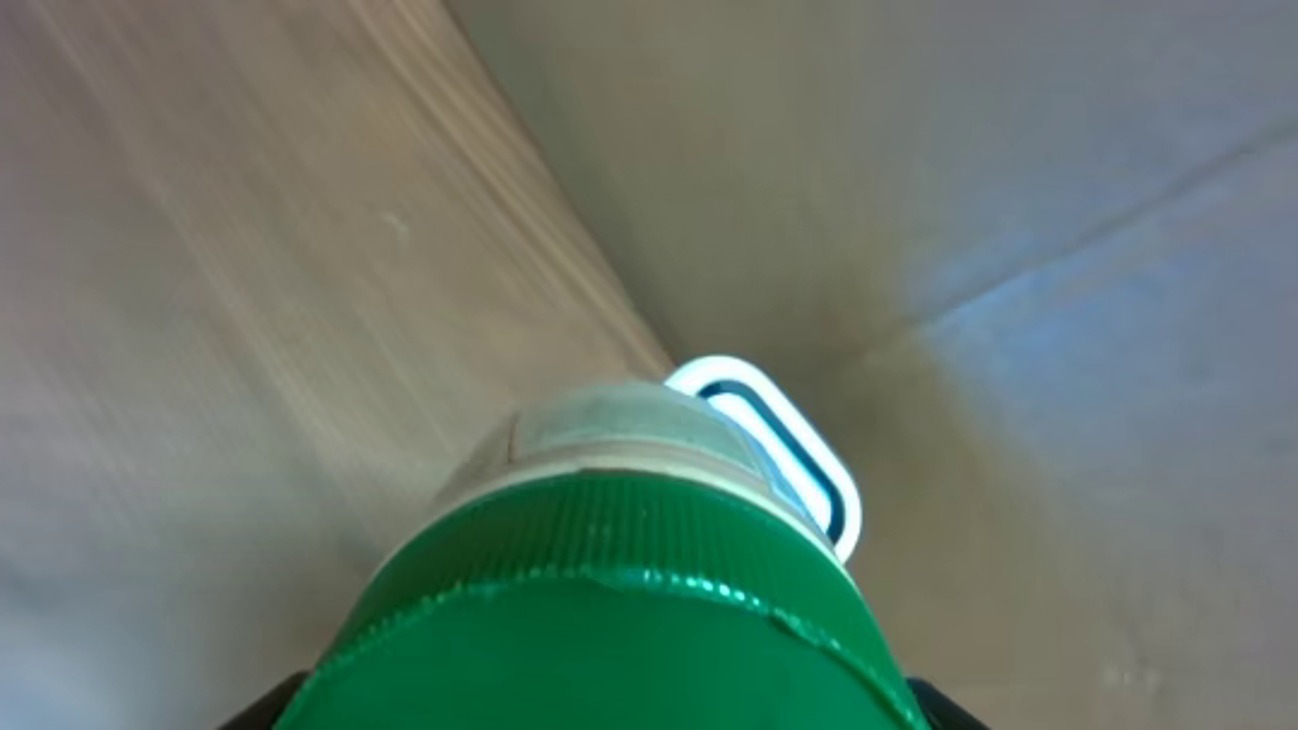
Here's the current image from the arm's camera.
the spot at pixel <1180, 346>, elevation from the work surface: 18 cm
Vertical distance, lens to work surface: 29 cm
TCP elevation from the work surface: 20 cm
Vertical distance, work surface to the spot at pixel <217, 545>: 0 cm
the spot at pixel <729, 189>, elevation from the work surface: 7 cm
